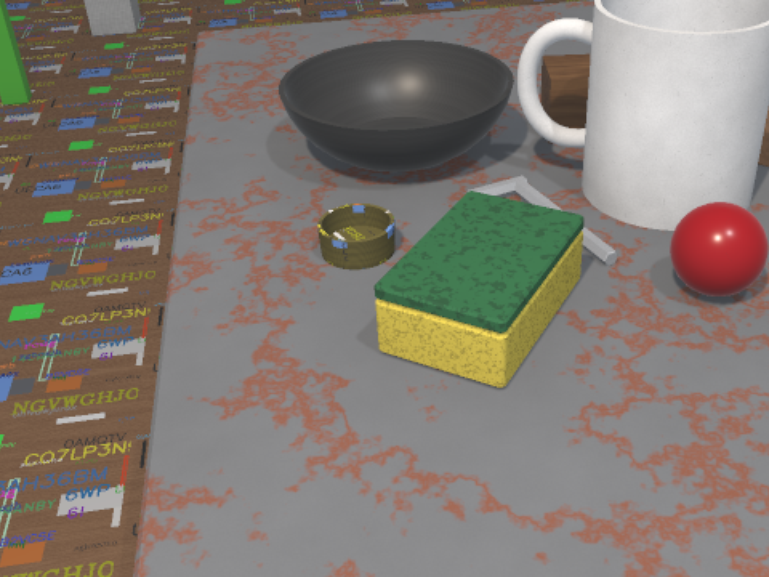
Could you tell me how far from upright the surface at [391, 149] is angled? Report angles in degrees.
Approximately 27°.
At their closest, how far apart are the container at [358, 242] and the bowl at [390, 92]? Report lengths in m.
Approximately 0.034m.
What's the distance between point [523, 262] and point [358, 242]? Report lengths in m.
Approximately 0.086m.
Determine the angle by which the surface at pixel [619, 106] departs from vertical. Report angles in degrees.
Approximately 0°.
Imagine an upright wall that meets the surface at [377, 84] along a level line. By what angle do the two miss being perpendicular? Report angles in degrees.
Approximately 52°.
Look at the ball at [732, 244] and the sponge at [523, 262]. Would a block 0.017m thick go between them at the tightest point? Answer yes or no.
Yes.
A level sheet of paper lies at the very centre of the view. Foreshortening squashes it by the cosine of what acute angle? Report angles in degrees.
Approximately 56°.
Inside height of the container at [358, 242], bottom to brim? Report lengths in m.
Approximately 0.011m.
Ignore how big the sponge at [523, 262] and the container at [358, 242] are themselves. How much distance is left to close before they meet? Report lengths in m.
Approximately 0.030m.
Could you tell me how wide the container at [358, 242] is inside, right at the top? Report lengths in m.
Approximately 0.032m.
